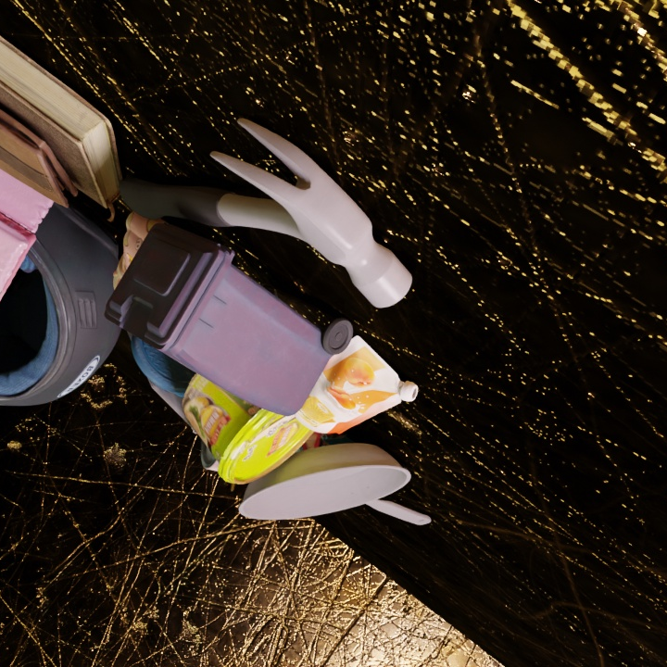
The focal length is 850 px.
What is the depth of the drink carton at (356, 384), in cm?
71.0
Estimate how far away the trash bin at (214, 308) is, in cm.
62.6
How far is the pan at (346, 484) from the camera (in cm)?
104.4
